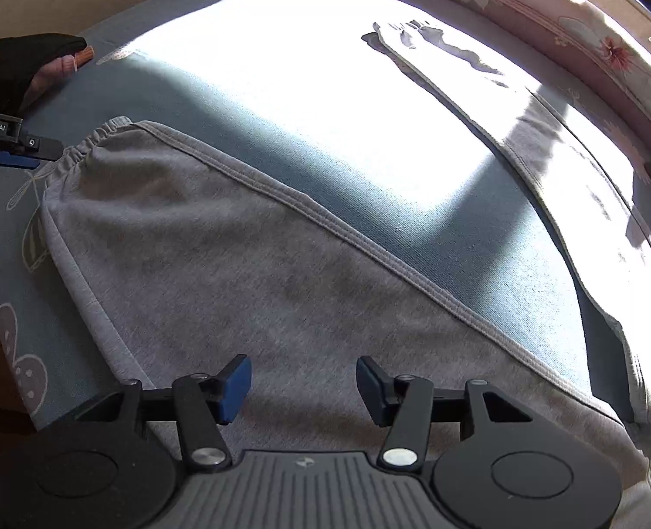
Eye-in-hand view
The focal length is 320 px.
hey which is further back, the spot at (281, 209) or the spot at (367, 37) the spot at (367, 37)
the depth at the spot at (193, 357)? about 20.0 centimetres
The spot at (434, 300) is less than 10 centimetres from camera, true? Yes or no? no
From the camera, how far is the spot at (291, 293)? about 22.2 centimetres
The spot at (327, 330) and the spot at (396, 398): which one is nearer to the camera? the spot at (396, 398)
